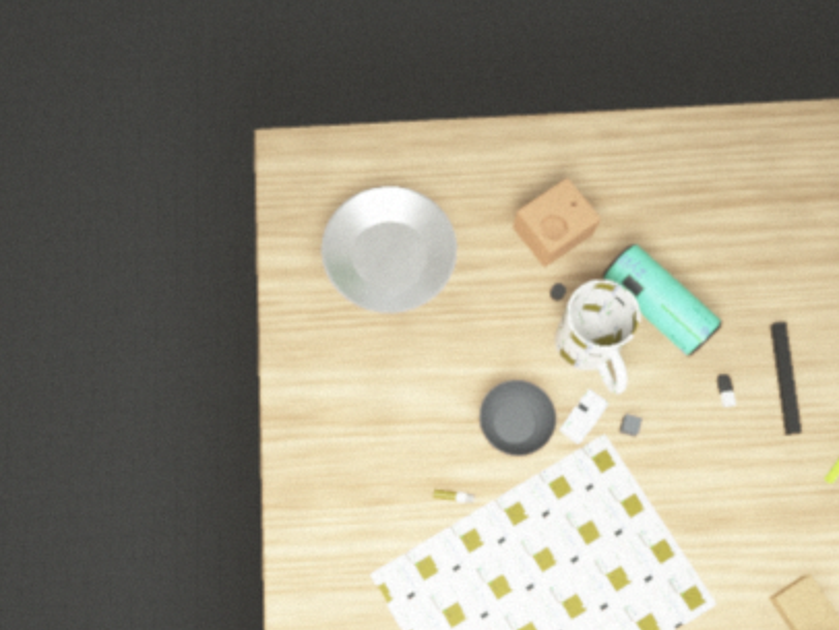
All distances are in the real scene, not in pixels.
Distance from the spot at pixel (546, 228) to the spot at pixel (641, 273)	117 mm
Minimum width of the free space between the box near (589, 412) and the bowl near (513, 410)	14 mm
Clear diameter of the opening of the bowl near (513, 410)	81 mm
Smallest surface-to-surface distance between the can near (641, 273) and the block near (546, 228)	43 mm
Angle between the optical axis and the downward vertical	19°
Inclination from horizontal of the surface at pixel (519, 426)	1°
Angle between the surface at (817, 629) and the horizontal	1°
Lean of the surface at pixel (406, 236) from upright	89°
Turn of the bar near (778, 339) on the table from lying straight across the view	88°
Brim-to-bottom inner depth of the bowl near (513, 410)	29 mm
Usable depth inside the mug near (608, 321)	86 mm
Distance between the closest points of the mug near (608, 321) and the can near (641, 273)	24 mm
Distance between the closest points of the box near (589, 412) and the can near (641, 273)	98 mm
